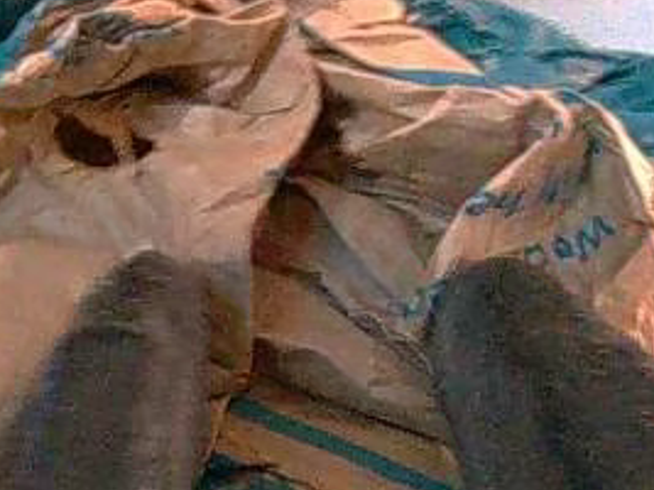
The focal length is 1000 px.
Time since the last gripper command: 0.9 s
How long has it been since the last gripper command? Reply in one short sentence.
It has been 0.9 s since the last gripper command.
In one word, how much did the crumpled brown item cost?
Unknown
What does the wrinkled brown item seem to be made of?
It seems to be made of paper.
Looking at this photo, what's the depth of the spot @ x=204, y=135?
Maybe 0.117 meters.
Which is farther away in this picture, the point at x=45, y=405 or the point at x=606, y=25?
The more distant is the point at x=606, y=25.
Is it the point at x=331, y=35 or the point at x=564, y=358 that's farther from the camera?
It's the point at x=331, y=35.
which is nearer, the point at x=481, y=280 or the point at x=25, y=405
The closer one is the point at x=25, y=405.
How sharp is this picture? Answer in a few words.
Blurry and grainy
